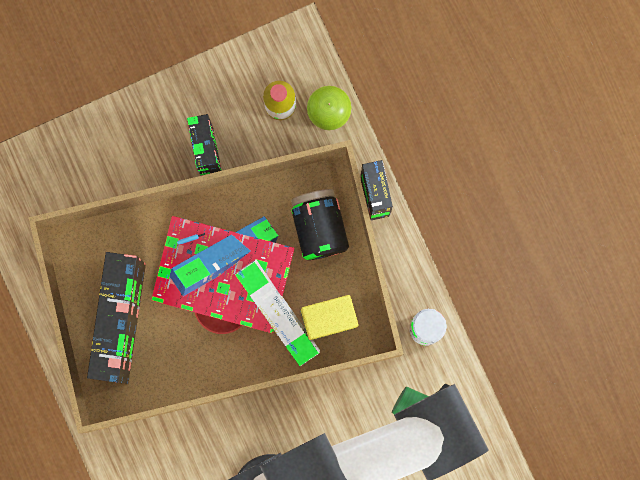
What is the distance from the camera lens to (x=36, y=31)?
4.43 m

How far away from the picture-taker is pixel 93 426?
3.35 metres

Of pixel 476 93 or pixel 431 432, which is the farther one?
pixel 476 93

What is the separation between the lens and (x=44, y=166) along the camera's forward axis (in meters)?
3.51

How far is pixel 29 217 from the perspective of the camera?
11.096 feet

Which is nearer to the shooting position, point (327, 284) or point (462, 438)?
point (462, 438)

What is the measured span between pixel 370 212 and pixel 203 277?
328 millimetres

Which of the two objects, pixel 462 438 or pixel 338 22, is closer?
pixel 462 438

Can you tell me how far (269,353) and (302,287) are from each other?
137mm

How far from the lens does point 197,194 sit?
350.3cm

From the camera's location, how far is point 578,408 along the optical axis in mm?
4348

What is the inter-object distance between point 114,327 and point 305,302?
15.01 inches

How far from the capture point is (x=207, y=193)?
137.93 inches

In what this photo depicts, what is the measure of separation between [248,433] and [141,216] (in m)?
0.45

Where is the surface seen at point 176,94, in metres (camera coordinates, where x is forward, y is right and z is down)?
(3.524, -0.271, -0.274)

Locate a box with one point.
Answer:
(277, 312)

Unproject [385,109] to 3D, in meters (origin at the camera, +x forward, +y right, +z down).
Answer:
(4.415, 0.155, -0.308)

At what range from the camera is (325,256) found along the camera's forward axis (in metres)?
3.46
